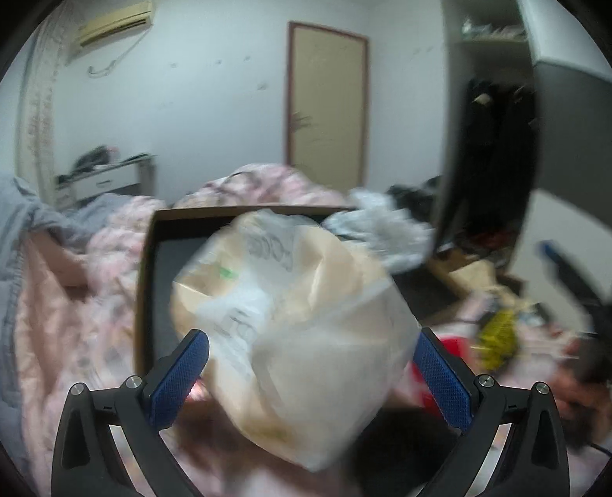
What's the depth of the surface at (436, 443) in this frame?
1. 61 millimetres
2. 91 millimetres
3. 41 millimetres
2
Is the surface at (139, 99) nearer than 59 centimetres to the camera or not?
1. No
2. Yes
1
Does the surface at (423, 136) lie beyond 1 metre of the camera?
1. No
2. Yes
2
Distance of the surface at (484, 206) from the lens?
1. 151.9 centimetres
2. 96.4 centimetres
2
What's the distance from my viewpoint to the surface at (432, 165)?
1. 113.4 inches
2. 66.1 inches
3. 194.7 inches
2
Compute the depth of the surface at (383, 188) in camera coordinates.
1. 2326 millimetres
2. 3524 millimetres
1
